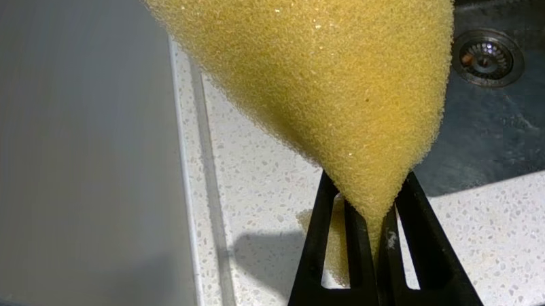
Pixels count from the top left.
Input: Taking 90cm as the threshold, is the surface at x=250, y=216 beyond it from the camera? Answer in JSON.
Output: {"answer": false}
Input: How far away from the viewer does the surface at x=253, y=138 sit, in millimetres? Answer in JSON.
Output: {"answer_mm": 389}
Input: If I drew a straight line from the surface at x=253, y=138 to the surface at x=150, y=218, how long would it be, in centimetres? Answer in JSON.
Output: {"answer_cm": 16.6}
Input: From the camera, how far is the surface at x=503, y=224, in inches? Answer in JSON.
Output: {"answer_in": 12.5}
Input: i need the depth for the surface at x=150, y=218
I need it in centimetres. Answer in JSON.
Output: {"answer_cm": 23.6}
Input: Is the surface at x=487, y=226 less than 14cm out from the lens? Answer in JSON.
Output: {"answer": false}
